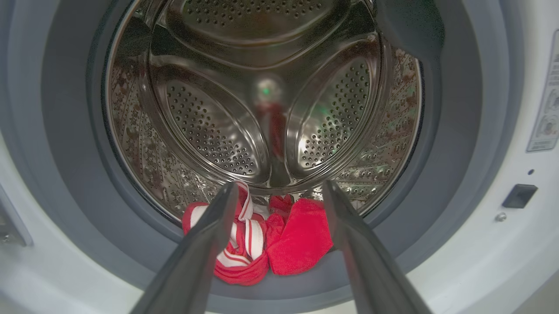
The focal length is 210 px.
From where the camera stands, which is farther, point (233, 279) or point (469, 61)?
point (233, 279)

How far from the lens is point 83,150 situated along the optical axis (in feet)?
0.576

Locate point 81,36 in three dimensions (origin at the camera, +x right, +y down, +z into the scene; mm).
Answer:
(-144, -95, 142)

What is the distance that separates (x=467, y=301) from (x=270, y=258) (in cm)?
20.4

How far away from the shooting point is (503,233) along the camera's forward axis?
0.178 m

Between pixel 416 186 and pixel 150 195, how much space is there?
27.9 centimetres

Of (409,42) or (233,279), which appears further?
(233,279)

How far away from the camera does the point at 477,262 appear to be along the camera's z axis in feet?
0.638

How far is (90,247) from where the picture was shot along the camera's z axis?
0.556 feet

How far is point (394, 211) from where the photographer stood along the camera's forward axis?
0.655 feet

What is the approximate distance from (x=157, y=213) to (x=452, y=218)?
0.293m

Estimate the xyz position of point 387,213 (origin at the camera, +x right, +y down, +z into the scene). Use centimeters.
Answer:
(10.4, 4.4, 20.7)

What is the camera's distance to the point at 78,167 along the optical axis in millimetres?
169

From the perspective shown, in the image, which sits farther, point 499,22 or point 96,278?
point 96,278

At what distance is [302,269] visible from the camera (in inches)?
8.98

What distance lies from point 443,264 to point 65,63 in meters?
0.352

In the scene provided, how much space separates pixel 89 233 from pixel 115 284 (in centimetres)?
6.7

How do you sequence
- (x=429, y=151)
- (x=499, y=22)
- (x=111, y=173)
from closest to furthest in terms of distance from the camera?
(x=499, y=22), (x=429, y=151), (x=111, y=173)

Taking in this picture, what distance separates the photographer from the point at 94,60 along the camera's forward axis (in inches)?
6.69

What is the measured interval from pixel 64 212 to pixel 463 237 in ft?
1.064

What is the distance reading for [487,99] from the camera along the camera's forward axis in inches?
4.63

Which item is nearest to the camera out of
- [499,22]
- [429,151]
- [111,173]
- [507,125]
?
[499,22]

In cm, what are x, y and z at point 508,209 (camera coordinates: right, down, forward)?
(18.5, 3.3, 16.4)
